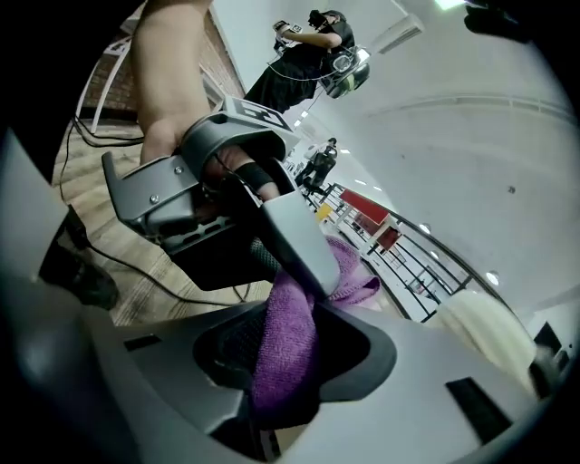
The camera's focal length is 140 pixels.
Tell me the distance from the camera to point <174, 291>. Use centimetres. Leave out the unit. 26
which one closer to camera, point <322, 285> or point <327, 111>? point <322, 285>
Which is nearest the camera out of point <203, 311> and point <331, 223>? point <203, 311>
nearer the camera? point <410, 196> or point <321, 167> point <321, 167>
Estimate the distance that separates point <410, 196> and point <203, 311>. Use centimetres. Leave out the unit. 593
